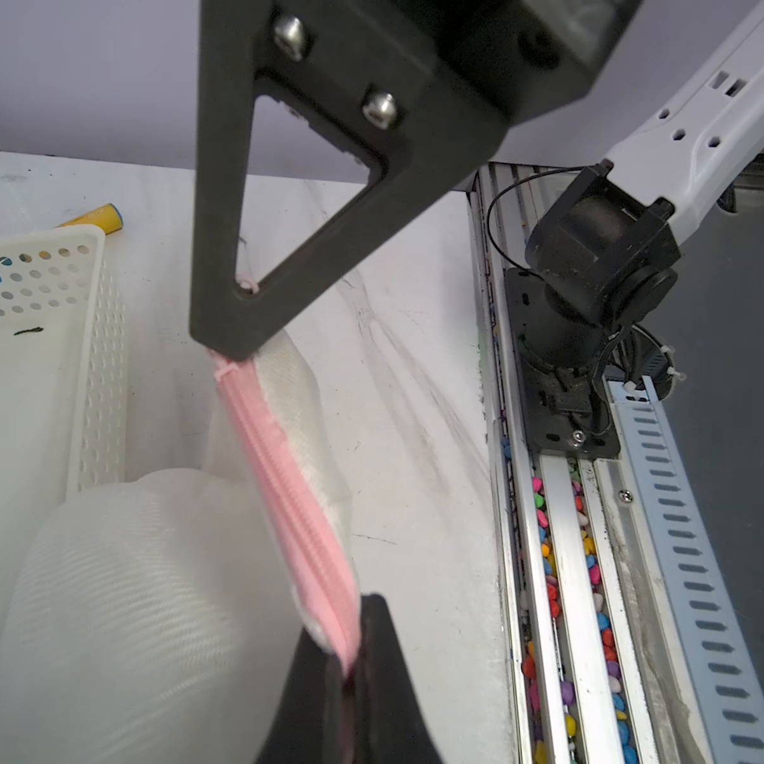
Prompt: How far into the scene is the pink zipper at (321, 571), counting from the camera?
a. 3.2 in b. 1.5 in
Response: a. 3.2 in

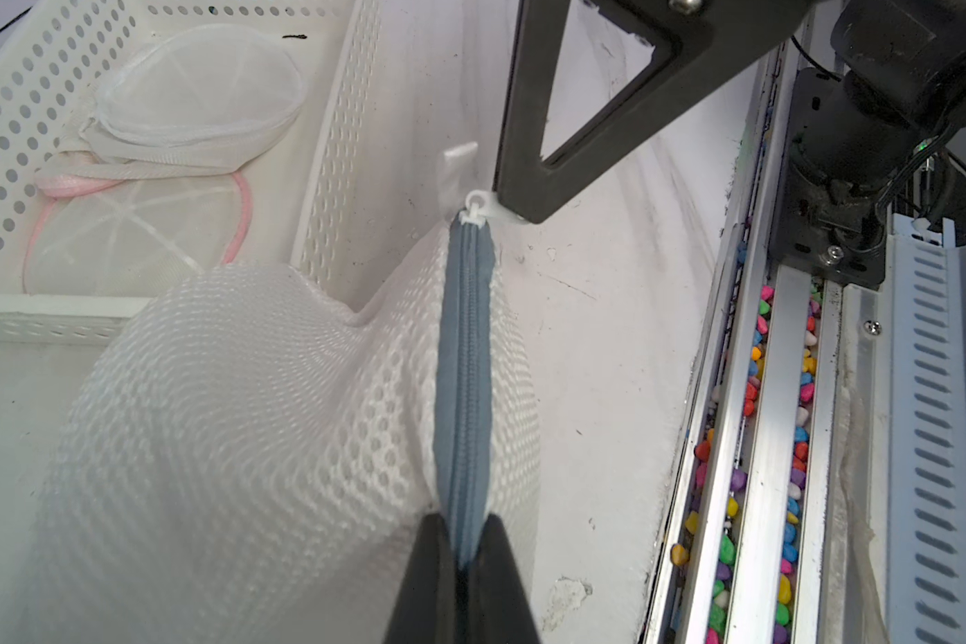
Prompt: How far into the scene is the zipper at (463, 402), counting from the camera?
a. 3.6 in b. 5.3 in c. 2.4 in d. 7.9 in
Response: a. 3.6 in

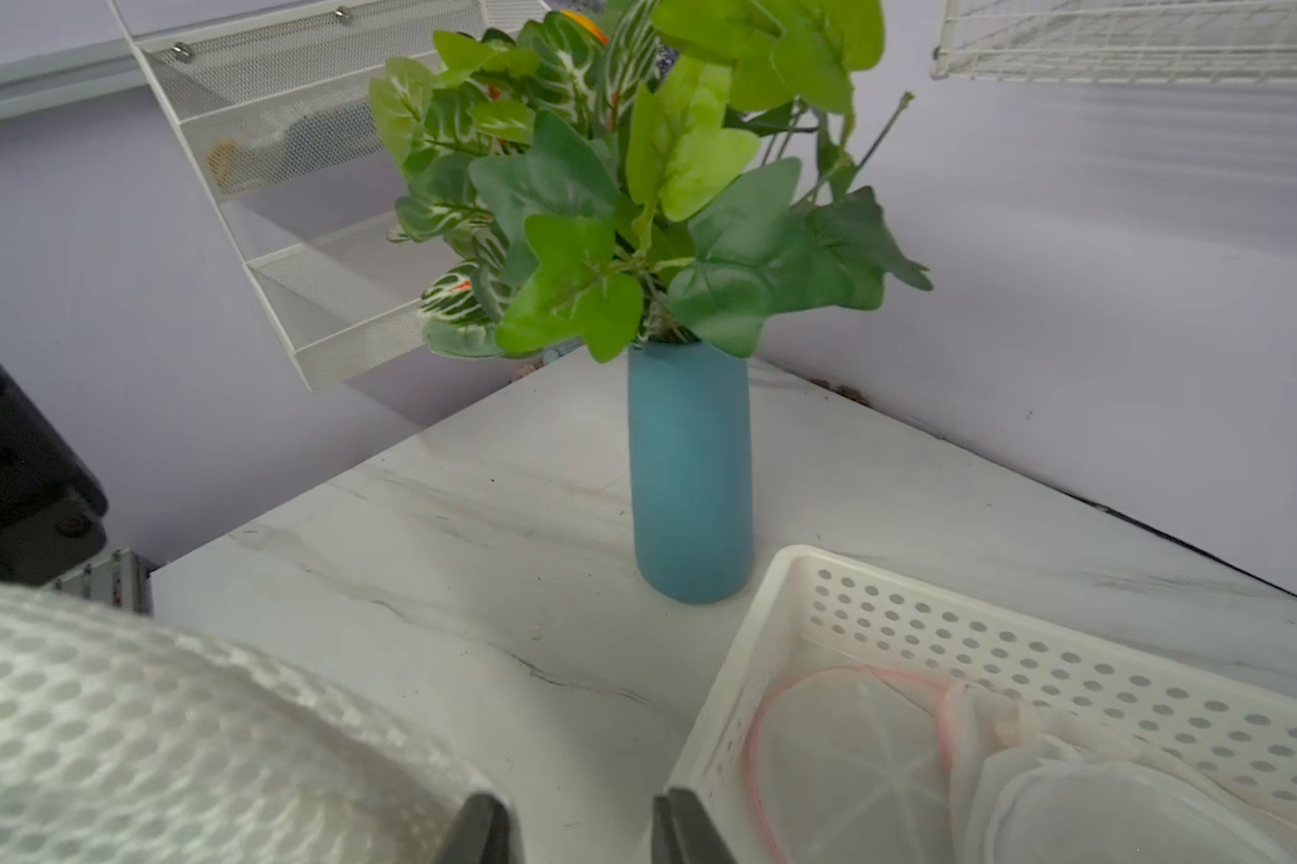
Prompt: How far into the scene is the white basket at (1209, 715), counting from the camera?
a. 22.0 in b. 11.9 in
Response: b. 11.9 in

